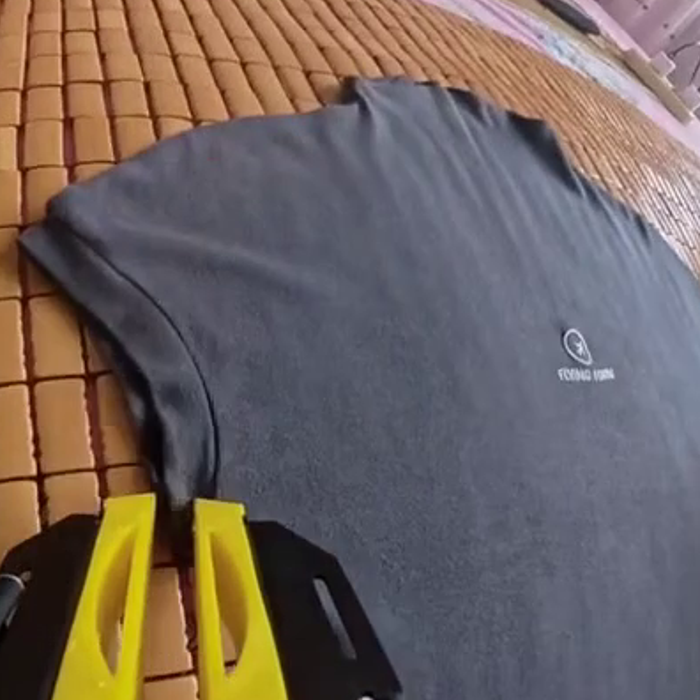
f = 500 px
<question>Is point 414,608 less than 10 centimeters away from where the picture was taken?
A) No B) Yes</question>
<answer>A</answer>
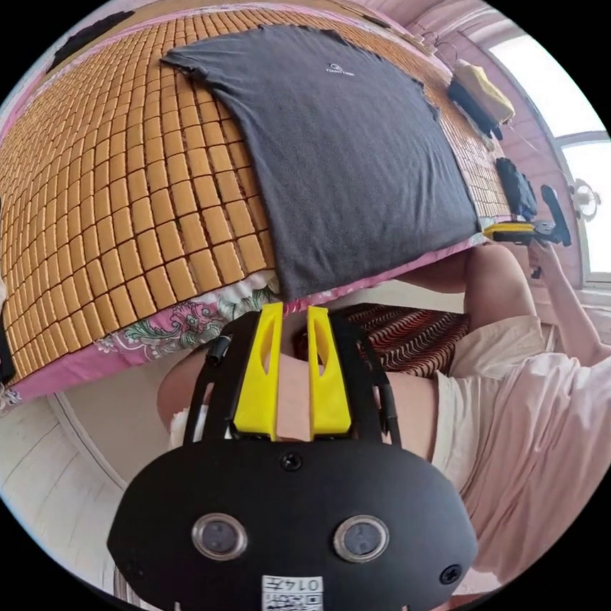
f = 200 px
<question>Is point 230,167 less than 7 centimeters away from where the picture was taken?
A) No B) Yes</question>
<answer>A</answer>
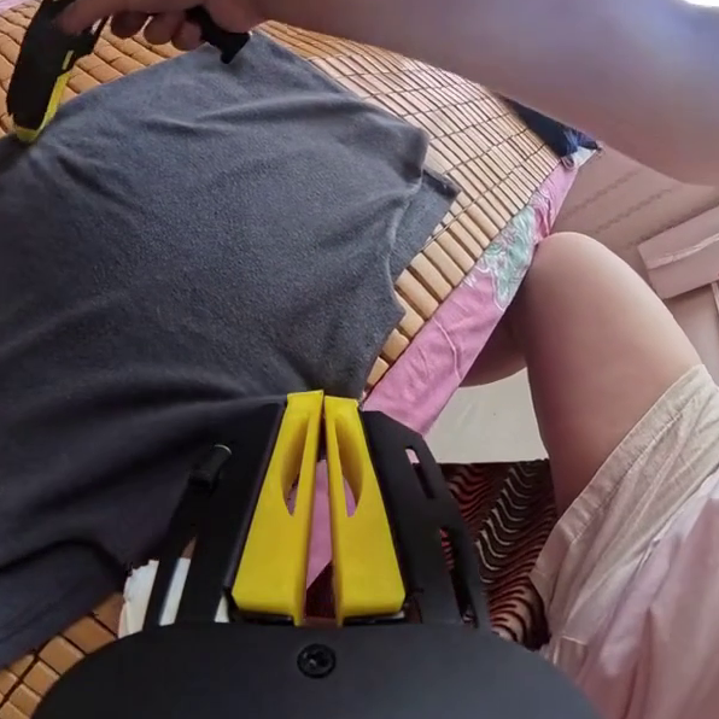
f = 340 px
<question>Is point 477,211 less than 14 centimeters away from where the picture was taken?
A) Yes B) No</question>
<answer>B</answer>
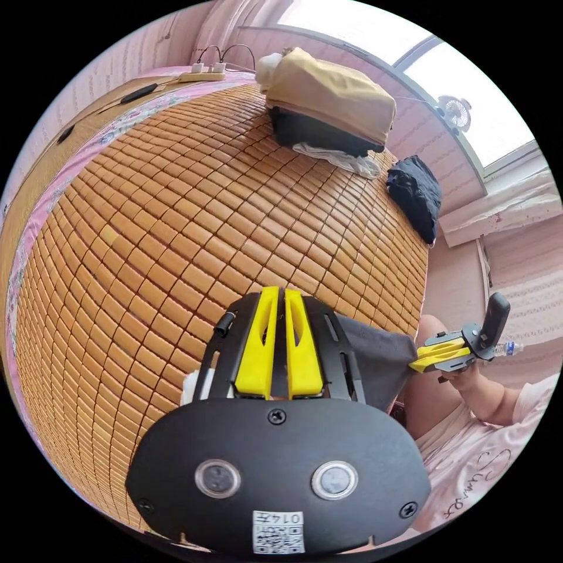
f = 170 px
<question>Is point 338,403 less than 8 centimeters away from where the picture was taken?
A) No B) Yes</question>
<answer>B</answer>
